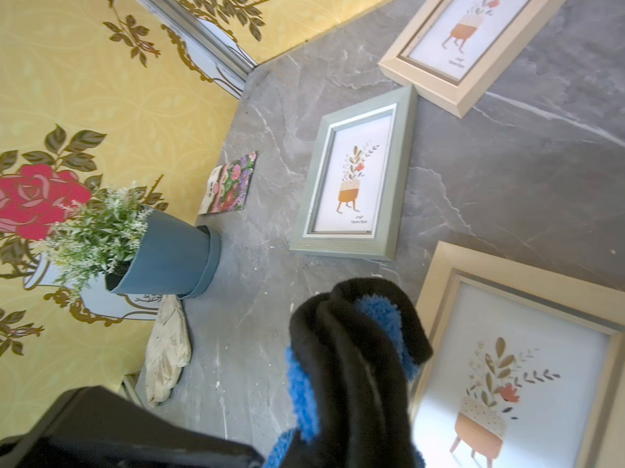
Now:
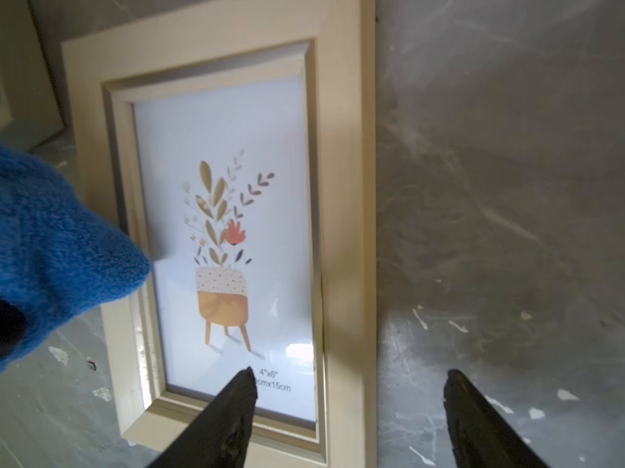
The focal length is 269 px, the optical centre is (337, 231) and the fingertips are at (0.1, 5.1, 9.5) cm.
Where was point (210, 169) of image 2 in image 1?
[505, 345]
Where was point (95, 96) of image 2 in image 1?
[446, 270]
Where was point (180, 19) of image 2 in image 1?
[531, 270]
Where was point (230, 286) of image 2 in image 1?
[490, 425]
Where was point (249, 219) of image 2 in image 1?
[526, 392]
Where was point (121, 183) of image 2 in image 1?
[440, 317]
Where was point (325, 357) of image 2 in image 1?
out of view
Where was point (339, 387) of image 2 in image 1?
out of view
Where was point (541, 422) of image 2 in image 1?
out of view
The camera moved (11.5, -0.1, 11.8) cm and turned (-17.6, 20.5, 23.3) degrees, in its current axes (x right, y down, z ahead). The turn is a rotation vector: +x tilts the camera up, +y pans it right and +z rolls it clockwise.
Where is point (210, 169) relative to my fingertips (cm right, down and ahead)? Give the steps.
In image 1: (505, 345)
Lens distortion: small
Without the rotation = (505, 345) rotated by (17.6, -20.5, -23.3) degrees = (399, 205)
Disparity in x = 399 - 210 = 189 px
Pixels from centre = 399 - 337 = 62 px
Depth = (focal length * move right - pixels from centre * move ahead) / disparity = (269 * 11.5 - 62 * 11.8) / 189 = (3093.5 - 731.6) / 189 = 2361.9 / 189 = 12.5 cm
Right of the camera: about -5.9 cm
Down from the camera: about -2.7 cm
From the fingertips = (right, down, depth) - fingertips = (-5.9, -2.7, 12.5) - (0.1, 5.1, 9.5) = (-6.0, -7.8, 3.0) cm
Between the fingers? no
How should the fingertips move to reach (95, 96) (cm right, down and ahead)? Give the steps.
In image 1: (446, 270)
Lens distortion: small
Without the rotation = (446, 270) rotated by (17.6, -20.5, -23.3) degrees = (337, 163)
Disparity in x = 337 - 95 = 242 px
Pixels from centre = 337 - 337 = 0 px
Depth = (focal length * move right - pixels from centre * move ahead) / disparity = (269 * 11.5 - 0 * 11.8) / 242 = (3093.5 - 0) / 242 = 3093.5 / 242 = 12.8 cm
Right of the camera: about -11.6 cm
Down from the camera: about -6.0 cm
From the fingertips = (right, down, depth) - fingertips = (-11.6, -6.0, 12.8) - (0.1, 5.1, 9.5) = (-11.7, -11.1, 3.3) cm
Between the fingers? no
